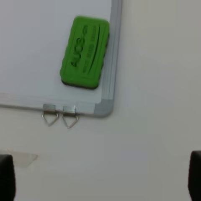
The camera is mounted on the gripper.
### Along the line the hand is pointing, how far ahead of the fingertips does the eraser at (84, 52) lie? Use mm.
It's 284 millimeters.

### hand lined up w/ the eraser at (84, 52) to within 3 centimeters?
Yes.

